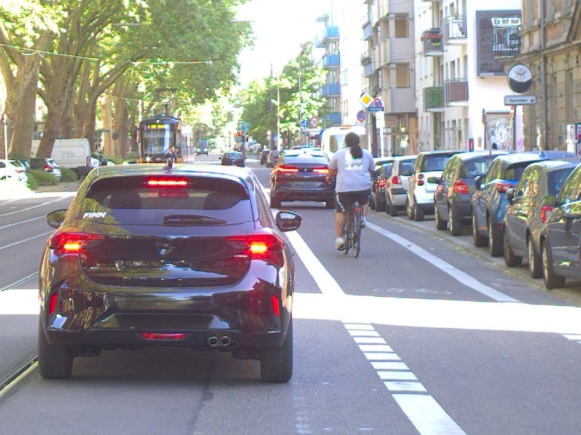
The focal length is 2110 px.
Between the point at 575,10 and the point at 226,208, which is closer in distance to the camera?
the point at 226,208

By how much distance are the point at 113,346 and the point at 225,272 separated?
2.77ft

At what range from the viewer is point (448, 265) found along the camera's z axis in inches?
1169

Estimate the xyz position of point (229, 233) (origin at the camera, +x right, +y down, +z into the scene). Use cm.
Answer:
(-38, 10, 1334)

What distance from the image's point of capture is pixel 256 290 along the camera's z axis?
43.3 feet

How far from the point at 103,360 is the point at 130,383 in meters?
0.22

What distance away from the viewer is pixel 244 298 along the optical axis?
13.3m

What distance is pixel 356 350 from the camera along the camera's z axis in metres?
16.5

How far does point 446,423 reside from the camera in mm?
12155

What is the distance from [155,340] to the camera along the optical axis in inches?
521

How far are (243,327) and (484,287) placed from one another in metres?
12.3

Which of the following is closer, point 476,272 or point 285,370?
point 285,370

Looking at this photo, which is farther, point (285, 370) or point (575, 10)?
point (575, 10)

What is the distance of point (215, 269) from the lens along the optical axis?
13.3 m

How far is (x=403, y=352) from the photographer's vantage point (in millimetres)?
16461

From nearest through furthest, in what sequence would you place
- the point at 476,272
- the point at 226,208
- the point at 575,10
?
the point at 226,208, the point at 476,272, the point at 575,10

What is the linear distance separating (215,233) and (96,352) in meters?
1.18

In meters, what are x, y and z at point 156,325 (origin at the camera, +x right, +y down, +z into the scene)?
(-0.84, 0.68, 13.19)

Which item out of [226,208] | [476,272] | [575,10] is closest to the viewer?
[226,208]

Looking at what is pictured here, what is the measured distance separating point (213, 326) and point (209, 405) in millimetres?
683

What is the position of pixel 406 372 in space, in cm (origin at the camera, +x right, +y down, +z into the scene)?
(82, 109, 1492)

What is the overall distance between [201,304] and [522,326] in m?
6.71

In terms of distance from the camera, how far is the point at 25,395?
1310 centimetres
